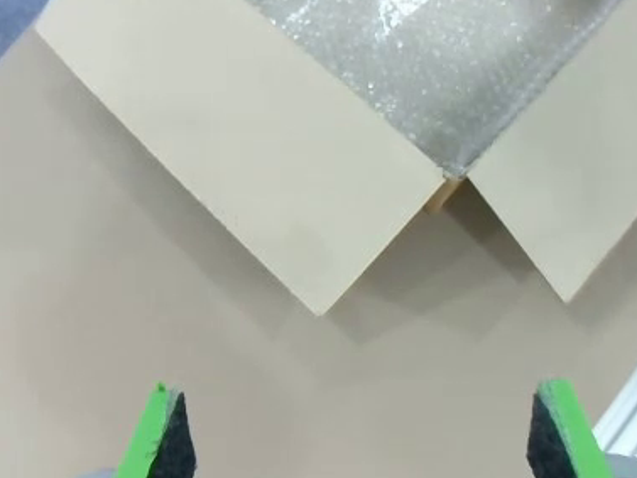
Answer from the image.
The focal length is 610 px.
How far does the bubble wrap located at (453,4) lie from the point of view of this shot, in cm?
Close to 48.1cm.
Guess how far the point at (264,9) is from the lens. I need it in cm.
48.7cm from the camera.
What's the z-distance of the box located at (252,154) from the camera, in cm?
That's 40.2cm.
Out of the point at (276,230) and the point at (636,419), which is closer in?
The point at (276,230) is closer.
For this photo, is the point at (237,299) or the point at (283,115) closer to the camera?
The point at (283,115) is the nearer one.
